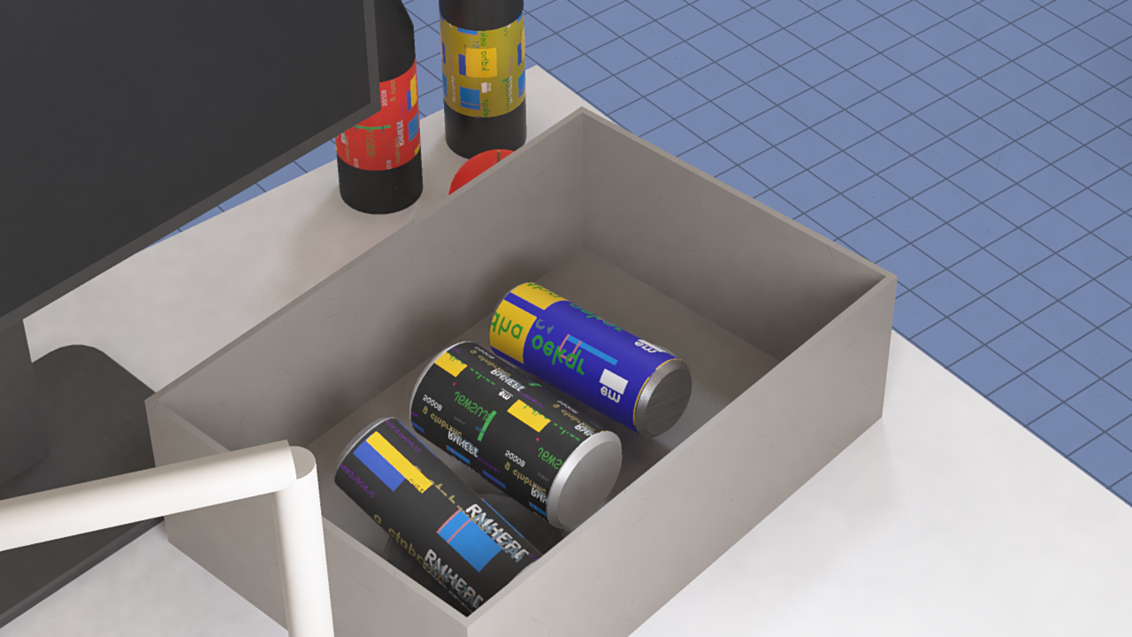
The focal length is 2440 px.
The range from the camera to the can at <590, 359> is 1.52 m.
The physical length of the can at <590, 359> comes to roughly 0.14 m.
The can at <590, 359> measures 0.05 m across.
